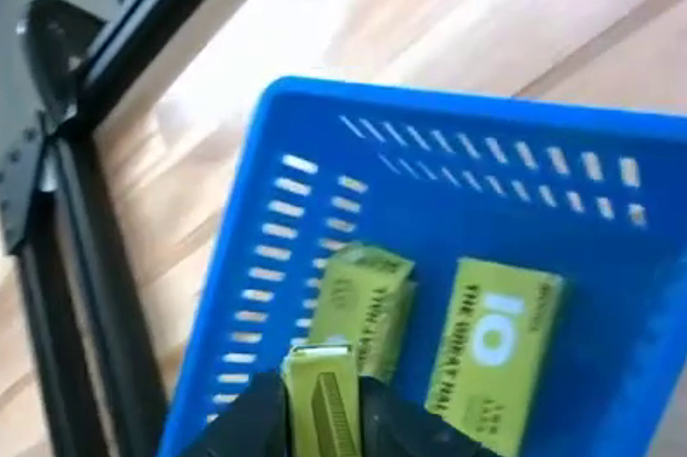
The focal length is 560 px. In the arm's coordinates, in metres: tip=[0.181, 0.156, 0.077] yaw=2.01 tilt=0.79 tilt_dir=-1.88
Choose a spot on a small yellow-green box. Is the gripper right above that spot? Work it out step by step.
Small yellow-green box: pixel (321, 438)
Spot straight below the gripper: (436, 395)
Error right in the image ≈ 0.009 m (measured parallel to the ground, though from here the point appears left of the landing spot)
Error up in the image ≈ -0.005 m
Image right, in the arm's axes = (cos(yaw), sin(yaw)) = (cos(2.01), sin(2.01)) = (-0.425, 0.905)
Image up, in the arm's axes = (-sin(yaw), cos(yaw)) = (-0.905, -0.425)
Move = error right × image right + error up × image up = 0.009 × (-0.425, 0.905) + (-0.005) × (-0.905, -0.425) = (0.001, 0.010) m
Goal = tip + move = (0.181, 0.156) + (0.001, 0.010) = (0.182, 0.166) m
Length of the move = √(0.001² + 0.010²) = 0.010 m
Lined up (within 0.02 m)? 0.010 < 0.02, so yes
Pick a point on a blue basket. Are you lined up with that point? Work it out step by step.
Blue basket: pixel (644, 245)
Spot straight below the gripper: (436, 395)
Error right in the image ≈ 0.053 m
Error up in the image ≈ 0.038 m
Image right, in the arm's axes = (cos(yaw), sin(yaw)) = (cos(2.01), sin(2.01)) = (-0.425, 0.905)
Image up, in the arm's axes = (-sin(yaw), cos(yaw)) = (-0.905, -0.425)
Move = error right × image right + error up × image up = 0.053 × (-0.425, 0.905) + 0.038 × (-0.905, -0.425) = (-0.057, 0.032) m
Goal = tip + move = (0.181, 0.156) + (-0.057, 0.032) = (0.124, 0.188) m
Length of the move = √((-0.057)² + 0.032²) = 0.065 m
Lined up (within 0.02 m)? 0.065 ≥ 0.02, so no
